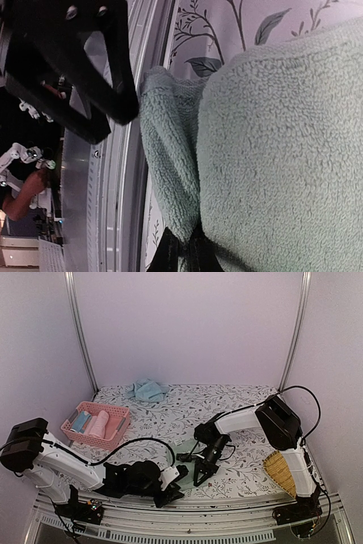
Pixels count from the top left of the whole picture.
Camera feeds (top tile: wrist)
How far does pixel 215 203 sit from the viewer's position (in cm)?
8.2

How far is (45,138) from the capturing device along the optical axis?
2.538ft

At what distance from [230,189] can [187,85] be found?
0.06m

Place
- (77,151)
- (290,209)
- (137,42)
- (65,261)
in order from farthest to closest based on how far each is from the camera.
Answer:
1. (65,261)
2. (77,151)
3. (137,42)
4. (290,209)

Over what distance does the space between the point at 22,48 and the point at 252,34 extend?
0.416 feet

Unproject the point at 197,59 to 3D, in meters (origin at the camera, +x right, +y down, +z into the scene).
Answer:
(0.010, -0.049, 0.119)

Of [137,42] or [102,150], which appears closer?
[137,42]

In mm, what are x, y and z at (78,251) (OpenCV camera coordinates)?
(-226, 254, 323)

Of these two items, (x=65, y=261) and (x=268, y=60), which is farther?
(x=65, y=261)

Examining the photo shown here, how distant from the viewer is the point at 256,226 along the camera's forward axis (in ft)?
0.23

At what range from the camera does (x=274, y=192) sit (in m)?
0.07

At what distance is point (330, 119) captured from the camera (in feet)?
0.18

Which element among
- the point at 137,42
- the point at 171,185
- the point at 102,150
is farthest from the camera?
the point at 102,150

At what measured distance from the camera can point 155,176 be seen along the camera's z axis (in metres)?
0.09

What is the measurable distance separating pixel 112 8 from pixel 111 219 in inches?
7.76

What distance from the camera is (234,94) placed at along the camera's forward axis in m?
0.08

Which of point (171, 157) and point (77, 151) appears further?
point (77, 151)

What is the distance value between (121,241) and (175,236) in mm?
124

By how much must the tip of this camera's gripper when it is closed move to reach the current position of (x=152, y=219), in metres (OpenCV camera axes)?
(-0.024, 0.011, 0.039)

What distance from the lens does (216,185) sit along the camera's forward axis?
0.08 metres

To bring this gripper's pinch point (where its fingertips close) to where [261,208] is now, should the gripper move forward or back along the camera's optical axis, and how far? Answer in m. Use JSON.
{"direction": "back", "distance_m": 0.025}

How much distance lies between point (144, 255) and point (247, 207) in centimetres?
14.7

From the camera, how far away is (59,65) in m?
0.07

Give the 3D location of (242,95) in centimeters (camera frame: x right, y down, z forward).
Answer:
(2.5, -1.6, 7.6)

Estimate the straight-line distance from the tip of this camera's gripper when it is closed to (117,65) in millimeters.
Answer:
96

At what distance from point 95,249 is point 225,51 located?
0.29m

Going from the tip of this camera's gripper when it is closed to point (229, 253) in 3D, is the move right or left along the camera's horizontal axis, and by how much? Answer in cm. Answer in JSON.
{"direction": "right", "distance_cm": 2.1}
